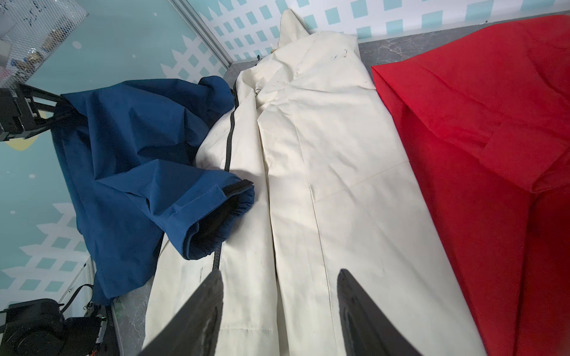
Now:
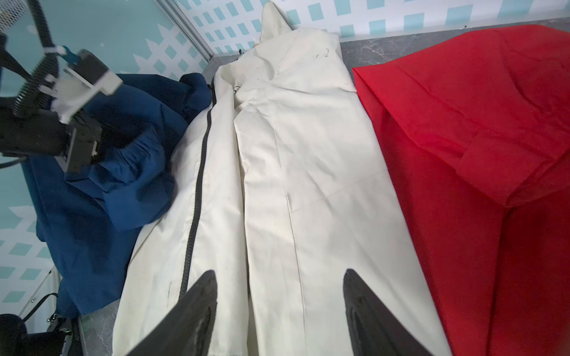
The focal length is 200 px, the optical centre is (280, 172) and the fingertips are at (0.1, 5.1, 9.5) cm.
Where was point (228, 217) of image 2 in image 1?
[254, 208]
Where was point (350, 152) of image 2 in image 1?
[371, 145]
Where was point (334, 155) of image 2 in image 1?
[355, 149]
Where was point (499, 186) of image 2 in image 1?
[524, 173]
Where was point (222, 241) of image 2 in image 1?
[250, 229]
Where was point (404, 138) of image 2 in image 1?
[425, 130]
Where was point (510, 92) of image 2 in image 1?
[534, 81]
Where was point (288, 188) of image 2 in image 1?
[311, 180]
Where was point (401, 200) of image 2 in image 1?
[423, 189]
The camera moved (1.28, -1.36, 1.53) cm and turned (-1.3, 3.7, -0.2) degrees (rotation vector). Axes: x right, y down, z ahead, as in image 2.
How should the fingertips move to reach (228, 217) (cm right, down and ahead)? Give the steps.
Match in image 1: (254, 208)
Lens distortion: small
Corrected for the turn = (254, 208) rotated by (1.3, -3.7, 0.2) degrees = (241, 204)
Shift in x = 241 - 228 = 13 px
Pixels from centre = 241 - 280 = -39 px
Depth = (focal length * move right - pixels from centre * move ahead) / shift = (200 * 1.28 - (-39) * 1.53) / 13 = (256 - (-59.67)) / 13 = 315.67 / 13 = 24.3 cm
Right of the camera: about -6.4 cm
Down from the camera: about 5.1 cm
From the fingertips = (right, down, depth) - fingertips = (-6.4, 5.1, 24.3) - (0.1, 5.1, 9.5) = (-6.5, 0.0, 14.8) cm
Is that point where the fingertips would close? no
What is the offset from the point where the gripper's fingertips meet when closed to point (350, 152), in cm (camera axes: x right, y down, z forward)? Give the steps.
Match in image 1: (371, 145)
Lens distortion: small, but non-square pixels can throw off triangulation
Depth: about 22.6 cm
Right of the camera: about 8.0 cm
Down from the camera: about -2.1 cm
From the fingertips = (right, down, depth) - fingertips = (8.0, -2.1, 22.6) - (0.1, 5.1, 9.5) = (7.9, -7.2, 13.1) cm
Is that point where the fingertips would close? no
